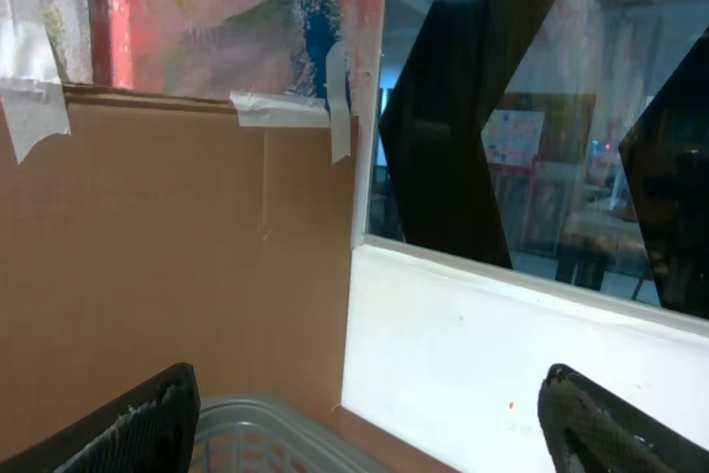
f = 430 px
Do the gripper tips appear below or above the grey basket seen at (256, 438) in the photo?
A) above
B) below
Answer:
A)
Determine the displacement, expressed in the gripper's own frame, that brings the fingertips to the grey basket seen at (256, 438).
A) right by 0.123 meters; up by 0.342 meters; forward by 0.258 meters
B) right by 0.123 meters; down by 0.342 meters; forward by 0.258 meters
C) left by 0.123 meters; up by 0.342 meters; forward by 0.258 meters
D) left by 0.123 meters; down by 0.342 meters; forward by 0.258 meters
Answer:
D)
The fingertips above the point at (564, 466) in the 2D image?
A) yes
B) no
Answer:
A)
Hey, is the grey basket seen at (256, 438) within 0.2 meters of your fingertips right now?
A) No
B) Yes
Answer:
A)
